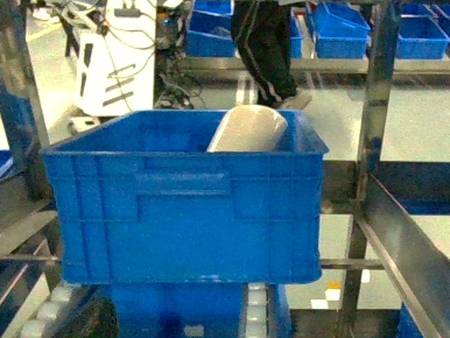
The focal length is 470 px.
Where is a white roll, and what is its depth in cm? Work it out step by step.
Position in the image: (252, 127)
Opposite edges: (216, 129), (285, 127)
Size in the image = √((285 − 216)² + (129 − 127)²) = 69 px
Physical size ≈ 12.0 cm
Distance from the camera = focal length × physical size / size in the image = 470 × 12.0 / 69 = 81.7 cm
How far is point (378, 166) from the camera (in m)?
0.931
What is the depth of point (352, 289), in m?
1.092
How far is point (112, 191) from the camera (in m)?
0.525
